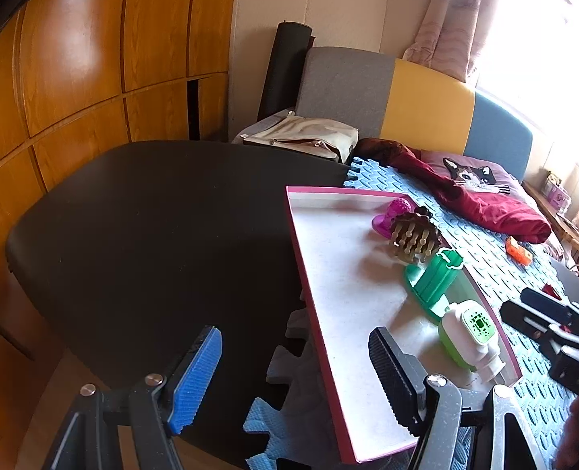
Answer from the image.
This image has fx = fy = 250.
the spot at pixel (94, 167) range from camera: 0.511 meters
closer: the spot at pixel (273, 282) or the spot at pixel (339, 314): the spot at pixel (339, 314)
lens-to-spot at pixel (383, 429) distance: 0.129 meters
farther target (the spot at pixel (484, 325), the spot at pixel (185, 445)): the spot at pixel (484, 325)
